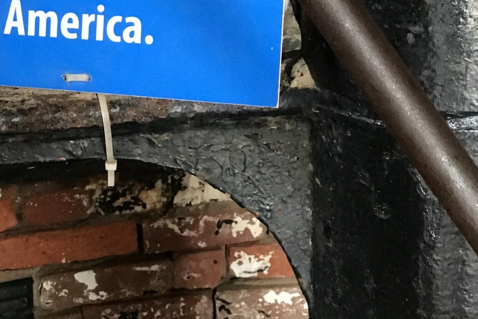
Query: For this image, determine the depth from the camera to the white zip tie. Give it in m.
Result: 1.41 m
